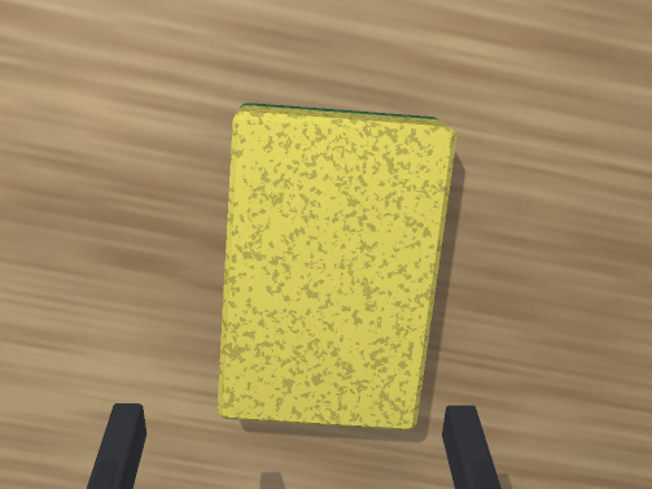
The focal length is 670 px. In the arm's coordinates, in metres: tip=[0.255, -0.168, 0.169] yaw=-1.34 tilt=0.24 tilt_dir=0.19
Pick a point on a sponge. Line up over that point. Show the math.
Sponge: pixel (331, 263)
Going straight down, the gripper lands at: (292, 294)
Error right in the picture ≈ 0.013 m
Error up in the picture ≈ 0.010 m
Picture right, in the arm's axes = (cos(yaw), sin(yaw)) = (cos(-1.34), sin(-1.34)) = (0.229, -0.973)
Picture up, in the arm's axes = (-sin(yaw), cos(yaw)) = (0.973, 0.229)
Move = error right * picture right + error up * picture up = 0.013 * (0.229, -0.973) + 0.010 * (0.973, 0.229) = (0.013, -0.010) m
Target = tip + move = (0.255, -0.168) + (0.013, -0.010) = (0.268, -0.178) m
Distance to move = sqrt(0.013^2 + (-0.010)^2) = 0.016 m
Lined up already (within 0.02 m)? 0.016 < 0.02, so yes
